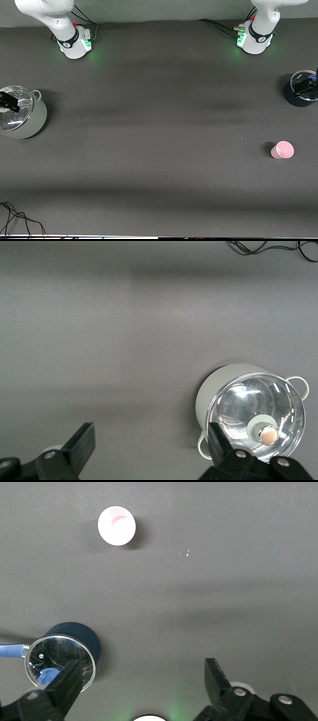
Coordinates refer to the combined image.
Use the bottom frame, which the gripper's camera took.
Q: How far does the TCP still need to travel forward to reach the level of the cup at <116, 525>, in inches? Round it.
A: Approx. 13 inches.
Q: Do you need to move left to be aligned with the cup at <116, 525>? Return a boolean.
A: True
